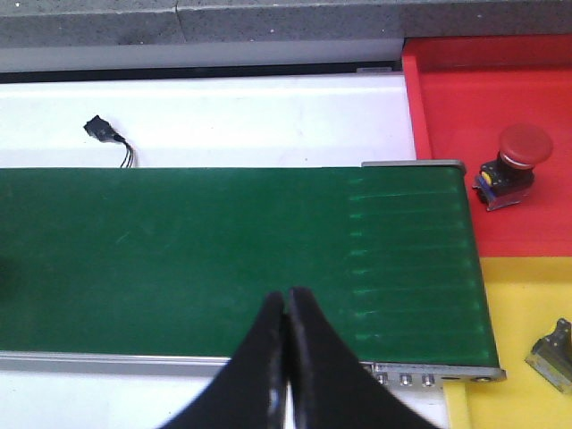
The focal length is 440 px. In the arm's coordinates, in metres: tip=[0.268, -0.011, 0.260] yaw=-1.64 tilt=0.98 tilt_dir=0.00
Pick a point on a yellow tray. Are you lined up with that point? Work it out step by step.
Yellow tray: pixel (518, 340)
Going straight down, the gripper lands at: (324, 426)
Error right in the image: about 0.144 m
Error up in the image: about 0.060 m
Image right, in the arm's axes = (cos(yaw), sin(yaw)) = (cos(-1.64), sin(-1.64)) = (-0.069, -0.998)
Image up, in the arm's axes = (-sin(yaw), cos(yaw)) = (0.998, -0.069)
Move = error right * image right + error up * image up = 0.144 * (-0.069, -0.998) + 0.060 * (0.998, -0.069) = (0.050, -0.148) m
Target = tip + move = (0.268, -0.011) + (0.050, -0.148) = (0.318, -0.159) m
Distance to move = sqrt(0.050^2 + (-0.148)^2) = 0.156 m
Lined up (within 0.02 m)? 0.156 >= 0.02, so no
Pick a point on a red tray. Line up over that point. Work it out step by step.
Red tray: pixel (447, 117)
Going straight down, the gripper lands at: (324, 426)
Error right in the image: about 0.141 m
Error up in the image: about 0.277 m
Image right, in the arm's axes = (cos(yaw), sin(yaw)) = (cos(-1.64), sin(-1.64)) = (-0.069, -0.998)
Image up, in the arm's axes = (-sin(yaw), cos(yaw)) = (0.998, -0.069)
Move = error right * image right + error up * image up = 0.141 * (-0.069, -0.998) + 0.277 * (0.998, -0.069) = (0.267, -0.160) m
Target = tip + move = (0.268, -0.011) + (0.267, -0.160) = (0.535, -0.171) m
Distance to move = sqrt(0.267^2 + (-0.160)^2) = 0.311 m
Lined up to begin with (within 0.02 m)? 0.311 >= 0.02, so no
